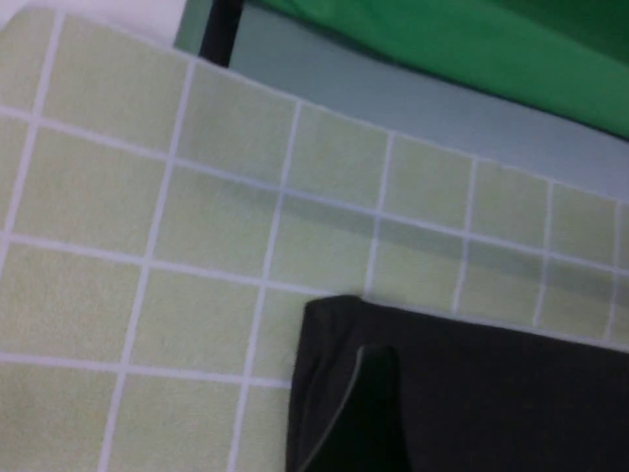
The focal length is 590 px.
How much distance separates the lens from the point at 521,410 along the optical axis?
277 millimetres

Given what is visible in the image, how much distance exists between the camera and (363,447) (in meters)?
0.084

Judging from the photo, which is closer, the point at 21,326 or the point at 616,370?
the point at 21,326

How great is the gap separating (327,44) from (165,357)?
0.494ft

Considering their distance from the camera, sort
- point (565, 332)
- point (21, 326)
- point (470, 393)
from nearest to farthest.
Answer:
point (21, 326) → point (470, 393) → point (565, 332)

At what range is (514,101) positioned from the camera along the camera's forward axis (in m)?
0.298

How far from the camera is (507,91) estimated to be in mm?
292

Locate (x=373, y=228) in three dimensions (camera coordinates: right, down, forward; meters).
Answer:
(0.026, -0.003, 0.264)

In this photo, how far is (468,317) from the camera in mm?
277

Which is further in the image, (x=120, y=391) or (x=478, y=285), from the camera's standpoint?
(x=478, y=285)

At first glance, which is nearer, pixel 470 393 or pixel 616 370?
pixel 470 393

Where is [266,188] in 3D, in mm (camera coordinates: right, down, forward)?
(-20, -20, 248)

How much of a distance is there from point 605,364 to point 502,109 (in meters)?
0.141

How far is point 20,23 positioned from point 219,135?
0.257ft

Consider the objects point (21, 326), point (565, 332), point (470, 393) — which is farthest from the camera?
point (565, 332)

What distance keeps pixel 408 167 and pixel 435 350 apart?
85mm

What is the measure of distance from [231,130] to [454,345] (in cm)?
13.7

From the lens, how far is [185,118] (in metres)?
0.239

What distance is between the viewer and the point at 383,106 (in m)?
0.273

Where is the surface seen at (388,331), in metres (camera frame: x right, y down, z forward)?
(0.032, 0.042, 0.257)

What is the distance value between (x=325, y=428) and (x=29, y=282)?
123 mm

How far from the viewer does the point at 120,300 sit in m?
0.224

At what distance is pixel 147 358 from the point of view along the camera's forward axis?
0.738 feet
